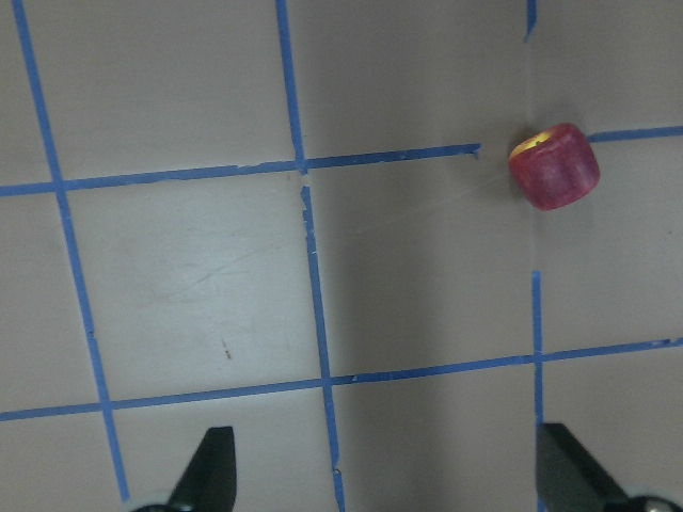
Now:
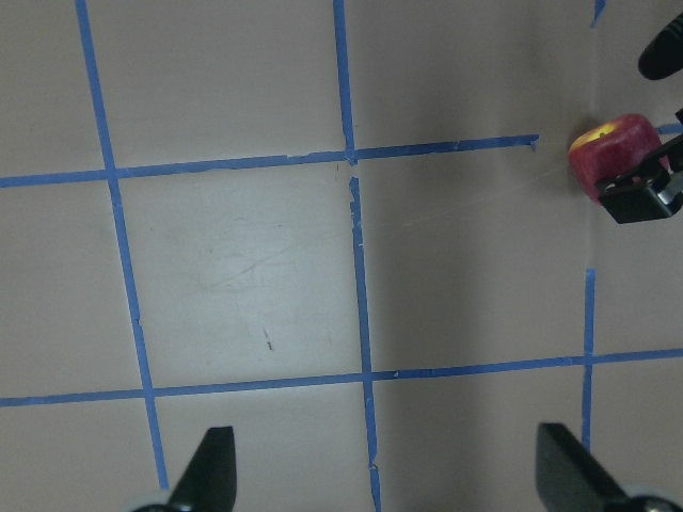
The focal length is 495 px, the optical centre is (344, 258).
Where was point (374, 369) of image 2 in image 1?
[332, 374]
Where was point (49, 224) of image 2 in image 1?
out of view
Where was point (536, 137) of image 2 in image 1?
[478, 145]
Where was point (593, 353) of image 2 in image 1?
[542, 352]
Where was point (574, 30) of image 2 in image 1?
[512, 42]
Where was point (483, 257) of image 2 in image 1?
[434, 261]
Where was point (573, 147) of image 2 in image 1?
[512, 155]
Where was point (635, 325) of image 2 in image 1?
[581, 323]
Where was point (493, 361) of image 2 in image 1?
[447, 362]
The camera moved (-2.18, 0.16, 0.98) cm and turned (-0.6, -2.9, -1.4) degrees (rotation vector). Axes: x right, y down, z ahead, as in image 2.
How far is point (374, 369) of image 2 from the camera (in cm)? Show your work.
Match in image 1: (332, 374)
Lens distortion: small
Corrected for the turn = (332, 374) rotated by (0.6, 2.9, 1.4) degrees = (354, 369)
Disparity in x = 354 - 374 = -20 px
Pixels from centre = 354 - 344 = 10 px
Depth = (focal length · move right - pixels from centre · move ahead) / disparity = (495 · (-2.18) - 10 · 0.98) / (-20) = (-1079.1 - 9.8) / (-20) = -1088.9 / (-20) = 54.4 cm
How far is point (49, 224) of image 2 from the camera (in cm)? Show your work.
Match in image 1: out of view, so can't triangulate
Estimated depth ≈ 49.9 cm
